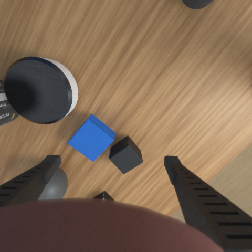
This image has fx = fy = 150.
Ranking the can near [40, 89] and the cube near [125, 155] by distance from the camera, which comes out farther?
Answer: The cube lies farther out.
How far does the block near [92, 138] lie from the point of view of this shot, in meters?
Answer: 0.217 m or so.
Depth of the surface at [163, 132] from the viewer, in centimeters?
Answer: It's roughly 24.8 cm from the lens.
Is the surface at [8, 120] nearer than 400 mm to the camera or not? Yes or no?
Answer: yes
